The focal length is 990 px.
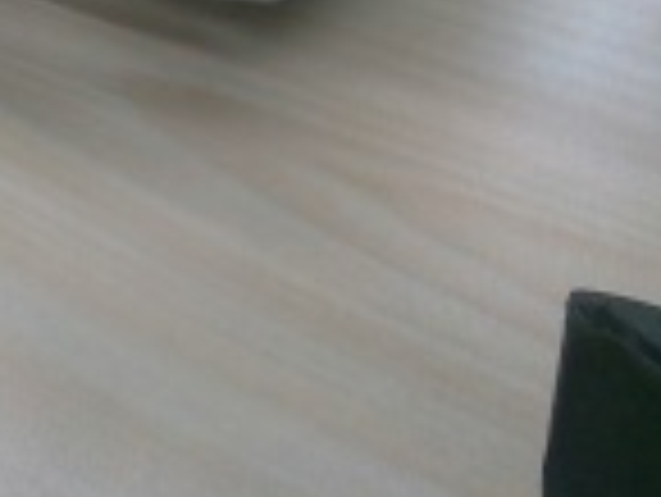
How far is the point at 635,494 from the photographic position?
89 mm

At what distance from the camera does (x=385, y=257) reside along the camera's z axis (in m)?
0.174

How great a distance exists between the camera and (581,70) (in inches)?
8.36

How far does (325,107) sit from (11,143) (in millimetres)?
61

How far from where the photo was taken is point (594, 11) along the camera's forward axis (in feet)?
0.741

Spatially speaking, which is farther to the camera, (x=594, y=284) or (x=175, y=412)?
(x=594, y=284)

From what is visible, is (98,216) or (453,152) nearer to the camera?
(98,216)

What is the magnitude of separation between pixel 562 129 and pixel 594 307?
10.7 centimetres

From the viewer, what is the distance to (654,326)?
0.094 meters

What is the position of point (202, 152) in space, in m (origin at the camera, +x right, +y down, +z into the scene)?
(-0.024, -0.018, 0.185)

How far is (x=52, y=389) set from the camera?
0.148 metres

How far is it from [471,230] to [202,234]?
0.047m

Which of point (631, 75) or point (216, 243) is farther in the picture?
point (631, 75)

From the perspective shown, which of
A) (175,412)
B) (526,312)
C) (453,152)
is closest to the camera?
(175,412)

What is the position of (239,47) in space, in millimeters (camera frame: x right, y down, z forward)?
(-19, -41, 206)

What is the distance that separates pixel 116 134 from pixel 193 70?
24 mm

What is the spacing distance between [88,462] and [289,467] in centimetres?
2.9

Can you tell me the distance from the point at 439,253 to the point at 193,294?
0.043m

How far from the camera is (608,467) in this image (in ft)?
0.305

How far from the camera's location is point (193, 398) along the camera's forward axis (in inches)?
5.94

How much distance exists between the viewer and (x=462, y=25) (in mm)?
218

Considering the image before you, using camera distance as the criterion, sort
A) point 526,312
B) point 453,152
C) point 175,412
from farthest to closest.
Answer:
point 453,152, point 526,312, point 175,412

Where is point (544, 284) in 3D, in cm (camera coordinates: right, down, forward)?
(3.5, 0.6, 17.4)
